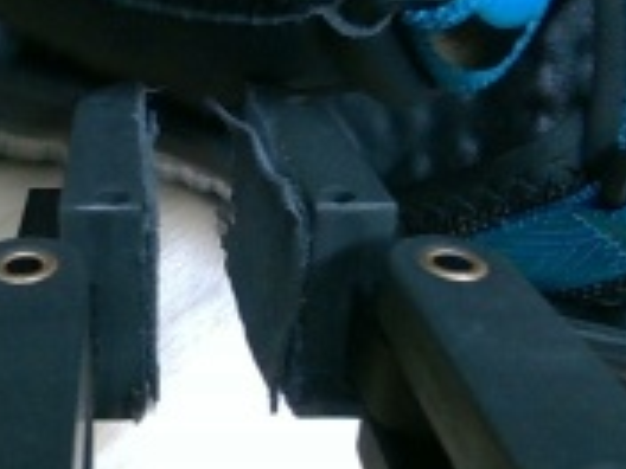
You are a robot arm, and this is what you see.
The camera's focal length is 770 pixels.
Does the camera see the point at (300,303) from a shorter distance than the point at (350,467)? True or false?
true
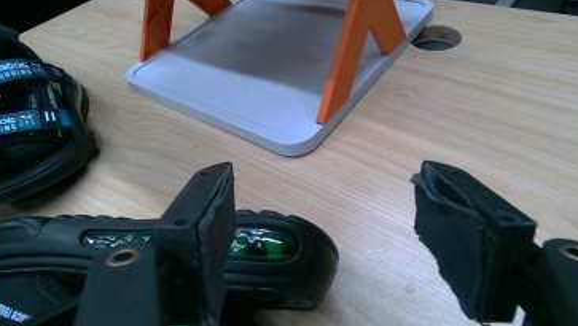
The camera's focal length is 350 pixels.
Does the camera see the point at (422,269) from a shorter distance than the point at (542,256)? True or false?
false
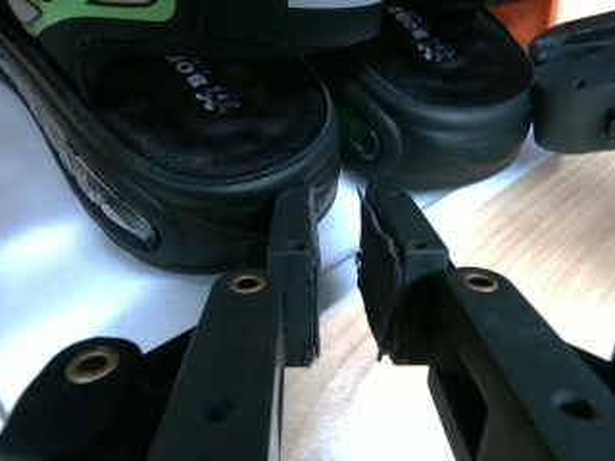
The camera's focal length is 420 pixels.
Does the camera see the point at (285,214) from a shorter distance than the point at (358,402)? True or false?
true
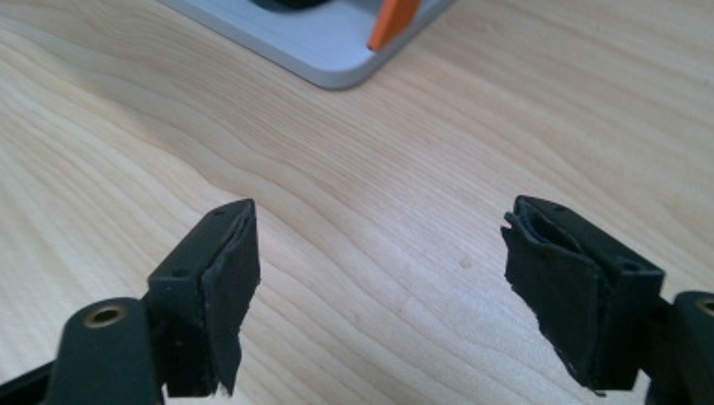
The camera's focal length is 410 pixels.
Does the camera see the point at (242,97) from a shorter distance than the point at (542,229)? True or false?
false
